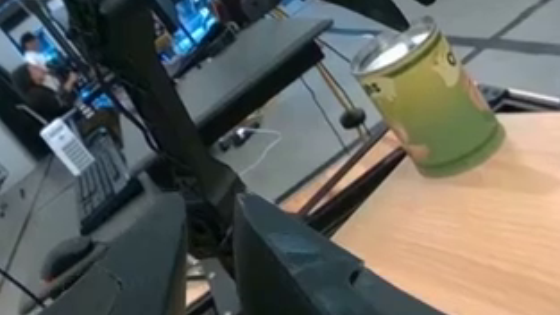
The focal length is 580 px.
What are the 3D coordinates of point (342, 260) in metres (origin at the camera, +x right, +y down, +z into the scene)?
(0.008, 0.013, 0.081)

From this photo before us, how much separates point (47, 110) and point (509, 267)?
488.5cm

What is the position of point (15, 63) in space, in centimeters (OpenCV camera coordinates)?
(-229.9, -81.2, 467.3)

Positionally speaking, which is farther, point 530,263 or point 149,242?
point 530,263

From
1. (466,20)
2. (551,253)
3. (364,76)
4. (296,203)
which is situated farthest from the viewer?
(466,20)

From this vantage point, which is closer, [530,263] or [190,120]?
[530,263]

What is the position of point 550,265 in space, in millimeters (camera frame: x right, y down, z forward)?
(137, 55, 340)

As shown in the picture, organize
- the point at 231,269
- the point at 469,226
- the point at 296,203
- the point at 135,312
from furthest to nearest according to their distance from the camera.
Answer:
the point at 296,203
the point at 231,269
the point at 469,226
the point at 135,312

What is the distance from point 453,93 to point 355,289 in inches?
15.14

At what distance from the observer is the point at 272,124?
3.754m

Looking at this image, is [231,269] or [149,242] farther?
[231,269]

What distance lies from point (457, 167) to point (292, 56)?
0.638 m

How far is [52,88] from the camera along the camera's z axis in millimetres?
4684

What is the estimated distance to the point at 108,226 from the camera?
108.7 centimetres

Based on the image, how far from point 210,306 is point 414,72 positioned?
460mm

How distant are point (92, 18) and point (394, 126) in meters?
0.299

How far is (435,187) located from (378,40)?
0.119m

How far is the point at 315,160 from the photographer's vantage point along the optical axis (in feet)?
9.873

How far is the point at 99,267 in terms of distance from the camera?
7.2 centimetres

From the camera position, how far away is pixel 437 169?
0.467 meters

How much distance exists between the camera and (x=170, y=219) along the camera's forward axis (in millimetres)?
91

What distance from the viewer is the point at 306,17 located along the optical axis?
3.903 feet

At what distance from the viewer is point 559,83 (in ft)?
7.997
